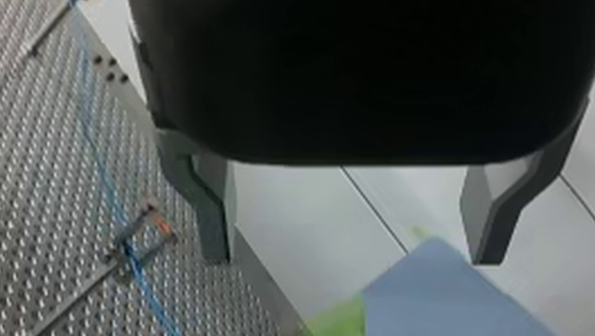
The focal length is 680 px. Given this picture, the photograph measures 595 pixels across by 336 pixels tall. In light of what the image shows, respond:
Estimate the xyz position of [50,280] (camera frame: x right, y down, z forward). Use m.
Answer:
(-0.214, 0.098, 0.589)

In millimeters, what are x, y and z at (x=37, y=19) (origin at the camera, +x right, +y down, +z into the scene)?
(-324, -184, 876)

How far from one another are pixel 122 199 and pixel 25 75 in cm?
17.6

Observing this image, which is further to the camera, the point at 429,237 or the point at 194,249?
the point at 429,237

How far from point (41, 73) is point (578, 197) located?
3.298 ft

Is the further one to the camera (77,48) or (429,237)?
(429,237)

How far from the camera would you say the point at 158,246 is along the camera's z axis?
47.6 centimetres

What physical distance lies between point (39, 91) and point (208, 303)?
30.2 centimetres

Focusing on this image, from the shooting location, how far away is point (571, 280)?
1.339 meters

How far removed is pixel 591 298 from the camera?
132.8 centimetres

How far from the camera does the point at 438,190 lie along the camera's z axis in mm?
1410

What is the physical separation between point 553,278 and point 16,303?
43.09 inches

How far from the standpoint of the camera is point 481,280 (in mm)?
1242

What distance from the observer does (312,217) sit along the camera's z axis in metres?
1.346

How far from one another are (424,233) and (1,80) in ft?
2.829

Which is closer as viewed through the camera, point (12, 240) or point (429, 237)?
point (12, 240)

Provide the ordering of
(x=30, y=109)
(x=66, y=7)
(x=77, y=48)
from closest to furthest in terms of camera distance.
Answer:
(x=30, y=109) < (x=66, y=7) < (x=77, y=48)

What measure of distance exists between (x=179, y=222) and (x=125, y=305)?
18.1 cm

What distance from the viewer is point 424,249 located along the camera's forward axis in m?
1.252

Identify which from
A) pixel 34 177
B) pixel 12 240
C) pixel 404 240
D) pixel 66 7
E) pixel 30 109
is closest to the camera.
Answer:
pixel 12 240

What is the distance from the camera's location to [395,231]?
129.4cm

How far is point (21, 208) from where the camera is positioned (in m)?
0.625

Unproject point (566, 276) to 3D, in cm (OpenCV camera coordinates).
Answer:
(53.2, 21.4, 134.2)
